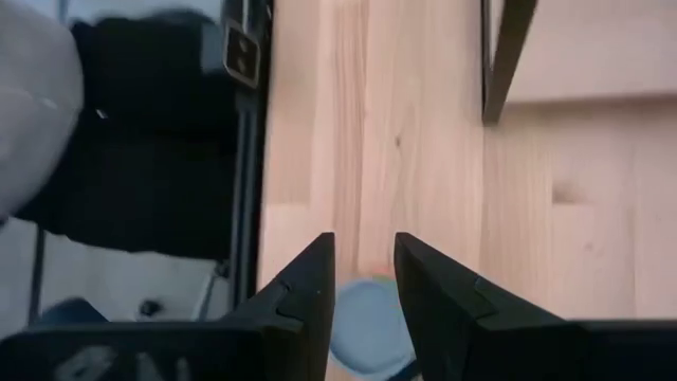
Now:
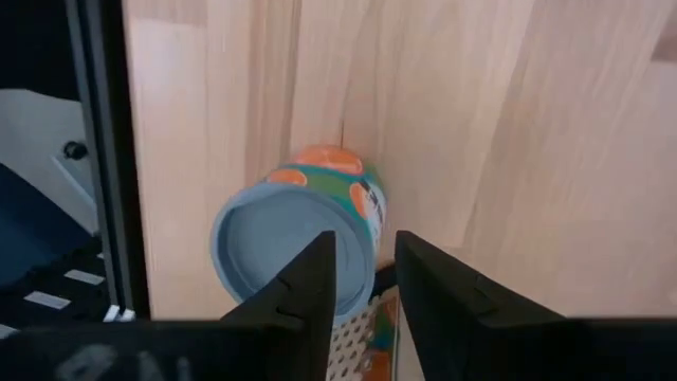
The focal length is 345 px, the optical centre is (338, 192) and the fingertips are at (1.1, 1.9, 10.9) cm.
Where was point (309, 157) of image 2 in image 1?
[370, 268]
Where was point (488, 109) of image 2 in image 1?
[473, 233]
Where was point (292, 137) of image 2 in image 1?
[359, 257]
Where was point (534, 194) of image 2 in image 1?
[515, 285]
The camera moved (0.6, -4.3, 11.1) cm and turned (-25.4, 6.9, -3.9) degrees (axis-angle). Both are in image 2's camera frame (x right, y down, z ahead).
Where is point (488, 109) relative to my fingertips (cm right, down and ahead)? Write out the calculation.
Match in image 1: (473, 233)
Lens distortion: small
With the camera's turn undone = (473, 233) rotated by (25.4, -6.9, 3.9) degrees = (433, 85)
Parallax in x = 433 - 488 = -55 px
Pixels from centre = 433 - 338 = 95 px
Depth = (focal length * move right - pixels from centre * move ahead) / parallax = (345 * 0.6 - 95 * 11.1) / (-55) = (207 - 1054.5) / (-55) = -847.5 / (-55) = 15.4 cm
Right of the camera = (x - centre x) * depth / focal length = (488 - 338) * 15.4 / 345 = 6.7 cm
Down from the camera = (y - centre y) * depth / focal length = (109 - 192) * 15.4 / 345 = -3.7 cm
From the fingertips = (right, down, depth) - fingertips = (6.7, -3.7, 15.4) - (1.1, 1.9, 10.9) = (5.6, -5.6, 4.5) cm
Is that point where the fingertips would close? no
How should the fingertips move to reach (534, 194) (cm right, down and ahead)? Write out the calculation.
Match in image 1: (515, 285)
Lens distortion: small
With the camera's turn undone = (515, 285) rotated by (25.4, -6.9, 3.9) degrees = (460, 138)
Parallax in x = 460 - 534 = -74 px
Pixels from centre = 460 - 338 = 122 px
Depth = (focal length * move right - pixels from centre * move ahead) / parallax = (345 * 0.6 - 122 * 11.1) / (-74) = (207 - 1354.2) / (-74) = -1147.2 / (-74) = 15.5 cm
Right of the camera = (x - centre x) * depth / focal length = (534 - 338) * 15.5 / 345 = 8.8 cm
Down from the camera = (y - centre y) * depth / focal length = (194 - 192) * 15.5 / 345 = 0.1 cm
From the fingertips = (right, down, depth) - fingertips = (8.8, 0.1, 15.5) - (1.1, 1.9, 10.9) = (7.7, -1.8, 4.6) cm
Is that point where the fingertips would close? no
